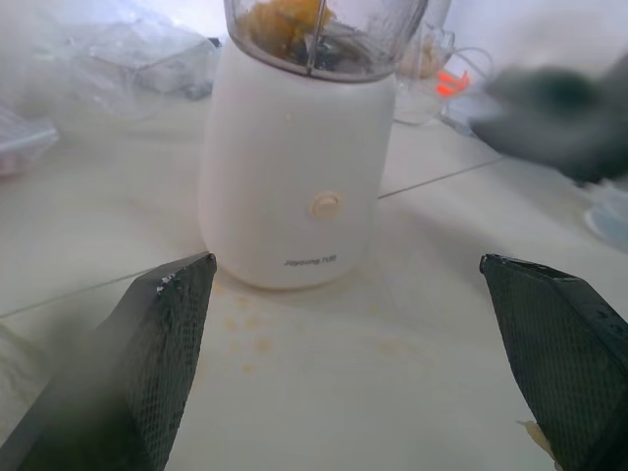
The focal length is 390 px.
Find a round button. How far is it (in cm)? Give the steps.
Position in the image: (326, 206)
Opposite edges: (312, 204), (341, 207)
Size in the image = sqrt((341 - 312)^2 + (207 - 204)^2) = 29 px
Physical size: about 1.9 cm
Depth = focal length * physical size / size in the image = 390 * 1.9 / 29 = 25.6 cm
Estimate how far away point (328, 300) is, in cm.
27.3
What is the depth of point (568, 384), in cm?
6.7
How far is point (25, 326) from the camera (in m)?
0.216
